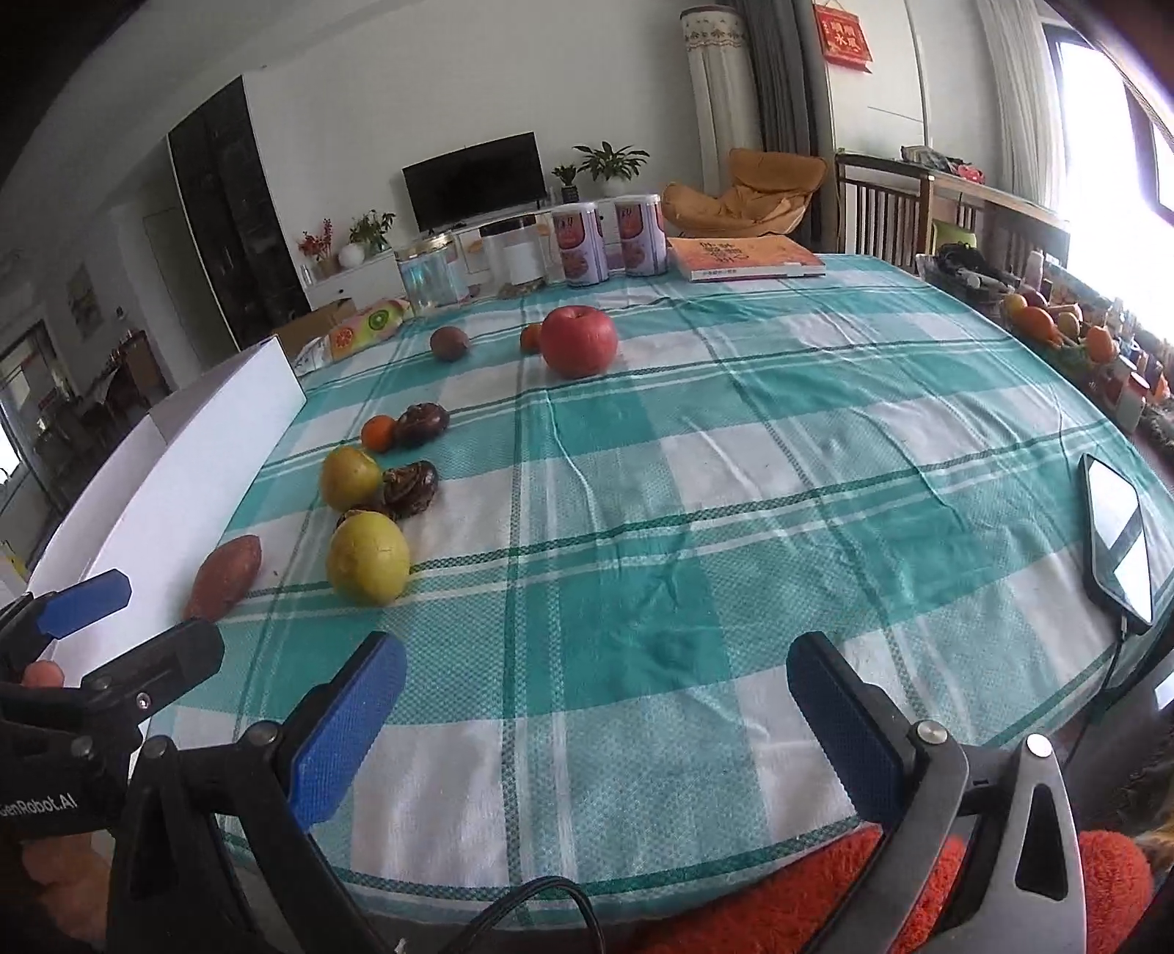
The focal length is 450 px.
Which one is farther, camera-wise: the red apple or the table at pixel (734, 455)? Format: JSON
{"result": "red apple"}

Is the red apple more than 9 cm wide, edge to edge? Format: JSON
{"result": false}

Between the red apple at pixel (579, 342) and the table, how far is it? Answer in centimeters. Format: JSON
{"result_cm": 16.1}

